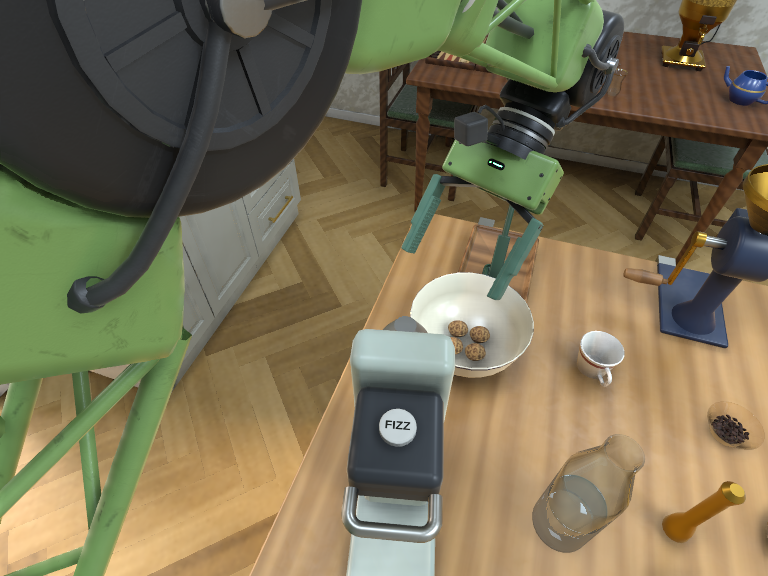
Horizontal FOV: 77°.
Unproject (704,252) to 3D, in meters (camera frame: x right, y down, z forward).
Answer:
(1.595, -0.177, 2.395)

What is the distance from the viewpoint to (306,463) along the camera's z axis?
0.769 meters

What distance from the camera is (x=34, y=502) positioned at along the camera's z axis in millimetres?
1613

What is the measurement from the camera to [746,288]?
1013 mm

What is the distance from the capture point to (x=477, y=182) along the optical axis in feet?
1.649

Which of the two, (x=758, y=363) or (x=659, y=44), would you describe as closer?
(x=758, y=363)

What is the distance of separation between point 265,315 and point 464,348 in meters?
1.403

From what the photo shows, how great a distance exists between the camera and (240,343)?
6.685ft

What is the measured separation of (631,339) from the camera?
0.927m

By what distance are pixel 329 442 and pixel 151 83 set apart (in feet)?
2.446

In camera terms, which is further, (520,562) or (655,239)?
(655,239)

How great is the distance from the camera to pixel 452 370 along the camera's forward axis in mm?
431

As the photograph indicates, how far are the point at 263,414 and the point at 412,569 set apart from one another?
1.274 metres

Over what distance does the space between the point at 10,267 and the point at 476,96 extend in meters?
2.139

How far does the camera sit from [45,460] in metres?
0.159

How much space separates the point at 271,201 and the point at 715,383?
6.070ft

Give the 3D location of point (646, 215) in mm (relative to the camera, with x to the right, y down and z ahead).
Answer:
(1281, -354, 2348)

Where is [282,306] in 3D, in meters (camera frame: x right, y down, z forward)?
(-0.458, 0.083, 2.171)

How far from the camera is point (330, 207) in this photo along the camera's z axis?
2632 mm

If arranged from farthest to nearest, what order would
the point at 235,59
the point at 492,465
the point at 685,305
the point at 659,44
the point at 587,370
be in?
the point at 659,44 → the point at 685,305 → the point at 587,370 → the point at 492,465 → the point at 235,59

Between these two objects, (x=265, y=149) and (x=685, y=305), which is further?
(x=685, y=305)

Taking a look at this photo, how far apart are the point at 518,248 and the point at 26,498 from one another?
6.258 feet

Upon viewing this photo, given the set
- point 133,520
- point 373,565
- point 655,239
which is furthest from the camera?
point 655,239
